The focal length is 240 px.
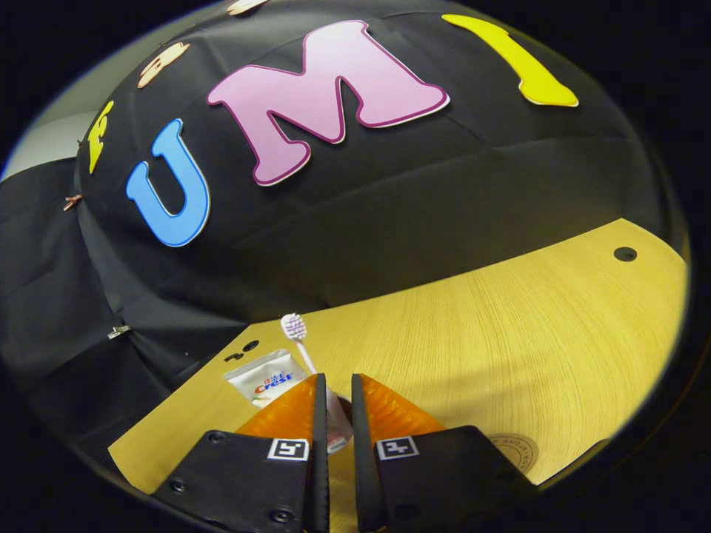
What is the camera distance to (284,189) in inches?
15.73

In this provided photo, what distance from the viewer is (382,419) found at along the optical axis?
8.7cm

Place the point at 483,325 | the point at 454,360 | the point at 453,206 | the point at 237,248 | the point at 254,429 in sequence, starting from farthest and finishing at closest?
1. the point at 237,248
2. the point at 453,206
3. the point at 483,325
4. the point at 454,360
5. the point at 254,429

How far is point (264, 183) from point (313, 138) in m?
0.133

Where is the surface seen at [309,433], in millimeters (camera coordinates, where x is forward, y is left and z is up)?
(73, 16, -78)

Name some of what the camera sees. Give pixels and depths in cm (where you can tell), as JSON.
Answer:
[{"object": "toothpaste", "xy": [269, 377], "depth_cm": 13.5}, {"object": "toothbrush", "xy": [295, 327], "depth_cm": 13.4}, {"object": "coaster", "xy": [514, 450]}]

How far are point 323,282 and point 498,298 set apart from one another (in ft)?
1.148

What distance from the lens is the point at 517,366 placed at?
0.591 ft

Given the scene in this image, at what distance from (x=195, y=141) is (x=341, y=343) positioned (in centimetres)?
55.0

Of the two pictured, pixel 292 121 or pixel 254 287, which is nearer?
pixel 292 121

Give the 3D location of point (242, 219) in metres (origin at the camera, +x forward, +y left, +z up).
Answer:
(0.445, 0.232, 0.114)

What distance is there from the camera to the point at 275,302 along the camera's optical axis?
574 millimetres

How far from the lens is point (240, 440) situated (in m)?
0.056

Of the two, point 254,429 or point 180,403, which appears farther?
point 180,403

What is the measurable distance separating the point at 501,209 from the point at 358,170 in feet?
0.849

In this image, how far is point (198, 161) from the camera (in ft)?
1.236

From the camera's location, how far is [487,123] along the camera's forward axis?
0.275m

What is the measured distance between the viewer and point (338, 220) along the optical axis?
0.422 metres
